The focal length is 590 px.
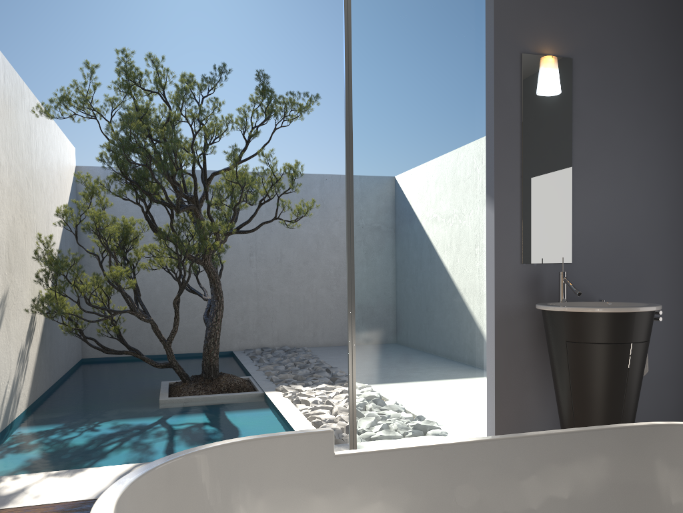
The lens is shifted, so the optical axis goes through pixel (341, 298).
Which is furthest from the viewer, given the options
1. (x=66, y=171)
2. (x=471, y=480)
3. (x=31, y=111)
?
(x=66, y=171)

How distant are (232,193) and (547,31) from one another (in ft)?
9.32

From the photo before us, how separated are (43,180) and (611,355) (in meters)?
5.78

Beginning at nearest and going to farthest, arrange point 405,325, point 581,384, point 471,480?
1. point 471,480
2. point 581,384
3. point 405,325

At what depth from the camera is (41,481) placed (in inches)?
133

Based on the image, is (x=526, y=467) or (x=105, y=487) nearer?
(x=526, y=467)

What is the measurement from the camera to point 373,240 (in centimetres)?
349

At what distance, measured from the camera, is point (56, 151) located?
699 centimetres

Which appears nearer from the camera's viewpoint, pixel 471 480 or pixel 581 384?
pixel 471 480

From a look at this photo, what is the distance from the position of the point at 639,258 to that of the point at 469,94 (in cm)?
156

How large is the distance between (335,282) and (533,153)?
6.07 m

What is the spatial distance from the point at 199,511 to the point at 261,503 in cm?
18

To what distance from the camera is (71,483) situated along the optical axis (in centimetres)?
334

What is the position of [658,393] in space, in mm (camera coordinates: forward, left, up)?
(3956, -2127, -628)

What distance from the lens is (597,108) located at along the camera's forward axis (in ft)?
12.3

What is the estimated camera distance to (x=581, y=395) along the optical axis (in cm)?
316

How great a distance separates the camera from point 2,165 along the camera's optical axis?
15.5ft

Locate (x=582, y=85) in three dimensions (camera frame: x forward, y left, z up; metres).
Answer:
(3.70, -1.51, 1.34)

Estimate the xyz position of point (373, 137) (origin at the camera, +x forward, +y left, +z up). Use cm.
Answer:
(346, -19, 95)

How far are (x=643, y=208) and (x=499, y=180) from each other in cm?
107

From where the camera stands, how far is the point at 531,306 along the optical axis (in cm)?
366

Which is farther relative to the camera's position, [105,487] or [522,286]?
[522,286]

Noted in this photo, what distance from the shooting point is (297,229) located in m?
9.31
